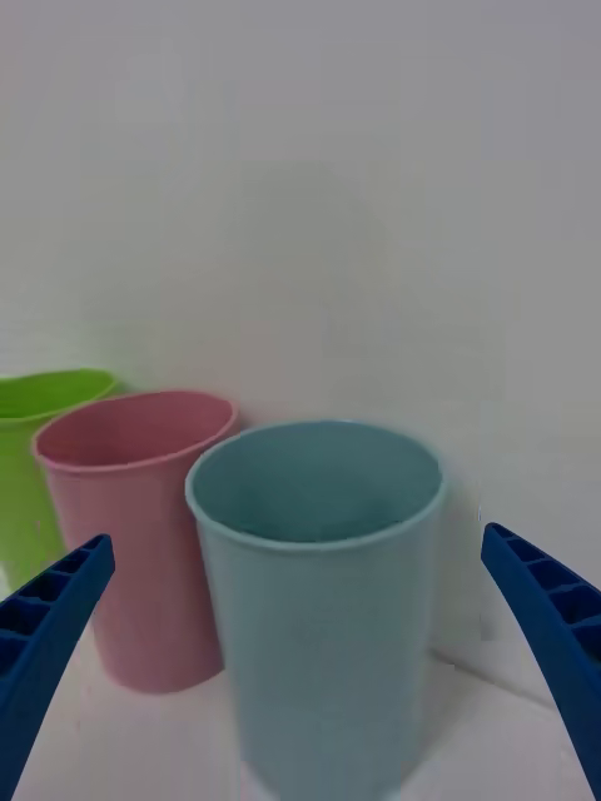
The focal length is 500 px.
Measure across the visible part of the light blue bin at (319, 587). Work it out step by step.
Physical span ≈ 13.7 cm
Edge pixels: (215, 611), (431, 611)
Span in the image = 431 - 215 = 216 px
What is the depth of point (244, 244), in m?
0.409
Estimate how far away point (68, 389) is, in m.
0.587
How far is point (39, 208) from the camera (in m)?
0.543
